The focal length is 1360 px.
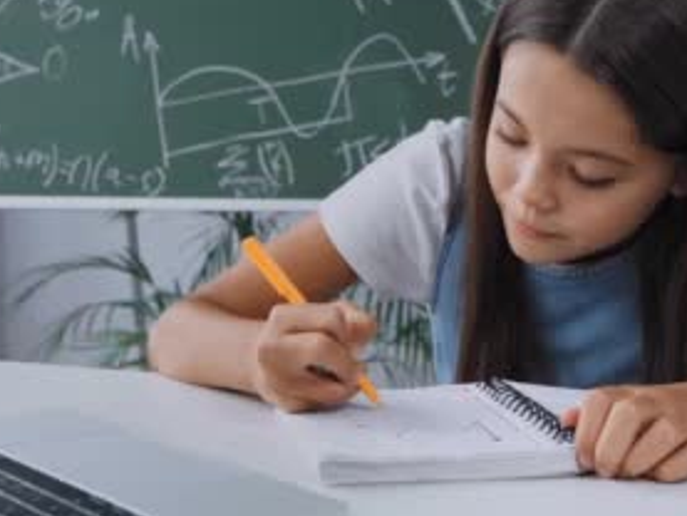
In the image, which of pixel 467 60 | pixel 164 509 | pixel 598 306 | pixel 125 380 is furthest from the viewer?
pixel 467 60

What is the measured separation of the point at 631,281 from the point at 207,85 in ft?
3.20

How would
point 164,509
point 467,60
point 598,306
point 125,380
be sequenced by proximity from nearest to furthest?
point 164,509, point 125,380, point 598,306, point 467,60

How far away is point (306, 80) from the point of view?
215 centimetres

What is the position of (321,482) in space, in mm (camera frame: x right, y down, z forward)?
(-14, 141, 855)

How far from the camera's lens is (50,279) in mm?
2964

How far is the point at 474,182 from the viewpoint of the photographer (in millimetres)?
1348

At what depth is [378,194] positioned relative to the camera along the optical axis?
58.3 inches

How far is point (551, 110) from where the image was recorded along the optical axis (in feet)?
3.81

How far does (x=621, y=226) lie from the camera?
1.27m

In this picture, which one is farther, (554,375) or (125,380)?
(554,375)

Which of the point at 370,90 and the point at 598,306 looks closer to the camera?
the point at 598,306

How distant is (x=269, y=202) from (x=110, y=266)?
0.73 metres

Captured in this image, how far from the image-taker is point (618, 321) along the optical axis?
1430mm

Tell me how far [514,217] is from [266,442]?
36 centimetres

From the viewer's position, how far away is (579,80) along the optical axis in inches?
46.1

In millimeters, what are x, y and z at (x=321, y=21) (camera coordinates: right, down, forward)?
(-36, -376, 2145)

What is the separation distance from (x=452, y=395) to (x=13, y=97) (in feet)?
4.67

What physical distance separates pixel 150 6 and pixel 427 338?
2.70ft

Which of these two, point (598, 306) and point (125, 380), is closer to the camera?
point (125, 380)

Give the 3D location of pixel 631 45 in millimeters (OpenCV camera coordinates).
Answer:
(247, -182, 1167)

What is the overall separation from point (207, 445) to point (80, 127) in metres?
1.39

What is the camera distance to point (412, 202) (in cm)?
149
